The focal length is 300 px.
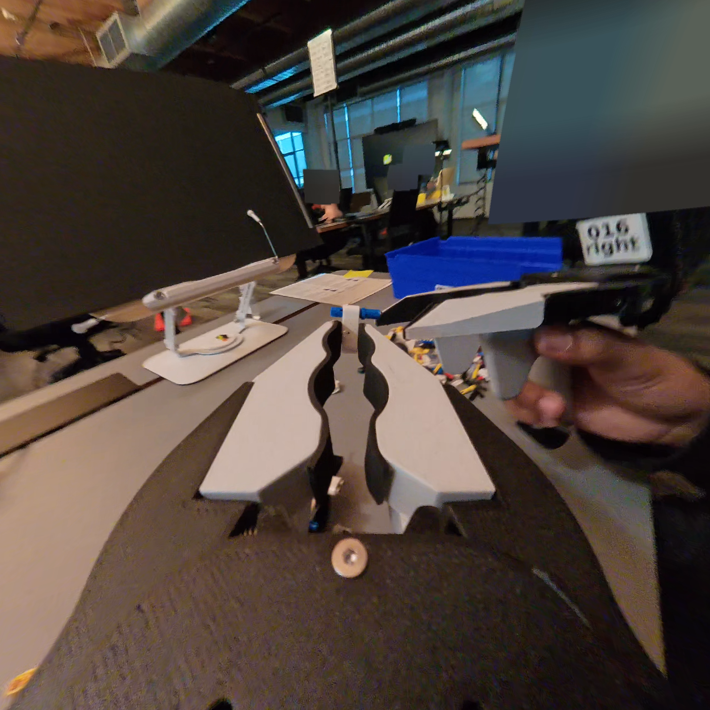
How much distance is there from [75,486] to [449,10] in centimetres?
619.4

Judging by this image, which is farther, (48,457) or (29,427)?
(29,427)

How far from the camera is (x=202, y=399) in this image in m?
0.42

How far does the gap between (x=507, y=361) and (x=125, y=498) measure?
1.151 feet

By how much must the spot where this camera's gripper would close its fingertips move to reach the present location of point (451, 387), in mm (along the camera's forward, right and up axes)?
(-58, 31, -25)

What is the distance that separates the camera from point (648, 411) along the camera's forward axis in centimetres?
17.6

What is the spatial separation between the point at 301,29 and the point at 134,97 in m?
6.09

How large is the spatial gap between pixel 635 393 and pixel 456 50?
690.4cm

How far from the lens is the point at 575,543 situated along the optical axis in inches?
2.21

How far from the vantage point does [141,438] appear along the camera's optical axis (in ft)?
1.17

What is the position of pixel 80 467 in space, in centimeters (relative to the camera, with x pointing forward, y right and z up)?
(32.7, -30.1, -12.4)

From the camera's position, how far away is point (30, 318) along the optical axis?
1.019ft

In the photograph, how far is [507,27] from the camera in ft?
14.58

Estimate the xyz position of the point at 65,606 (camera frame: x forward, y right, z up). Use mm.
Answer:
(209, -203, -176)

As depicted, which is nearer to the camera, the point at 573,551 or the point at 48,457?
the point at 573,551

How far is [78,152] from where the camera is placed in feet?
1.17

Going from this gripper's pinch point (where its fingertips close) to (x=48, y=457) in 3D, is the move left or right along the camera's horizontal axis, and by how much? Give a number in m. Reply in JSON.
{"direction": "left", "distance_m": 0.358}

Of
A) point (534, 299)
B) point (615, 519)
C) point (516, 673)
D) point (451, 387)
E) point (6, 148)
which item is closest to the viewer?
point (516, 673)

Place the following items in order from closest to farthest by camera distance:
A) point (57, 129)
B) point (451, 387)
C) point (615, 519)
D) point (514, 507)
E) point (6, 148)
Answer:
point (514, 507) → point (451, 387) → point (615, 519) → point (6, 148) → point (57, 129)

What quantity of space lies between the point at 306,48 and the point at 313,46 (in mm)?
3406

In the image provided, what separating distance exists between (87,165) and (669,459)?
635 mm

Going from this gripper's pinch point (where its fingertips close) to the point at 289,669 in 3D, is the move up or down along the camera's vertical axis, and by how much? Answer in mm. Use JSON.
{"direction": "down", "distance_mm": 56}

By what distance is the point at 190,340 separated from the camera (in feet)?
1.97

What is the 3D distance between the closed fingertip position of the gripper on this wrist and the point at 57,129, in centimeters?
47.1

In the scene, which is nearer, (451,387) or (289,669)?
(289,669)

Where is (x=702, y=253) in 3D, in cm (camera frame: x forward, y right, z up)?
(17.9, 20.9, 6.1)

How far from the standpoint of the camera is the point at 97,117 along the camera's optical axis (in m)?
0.38
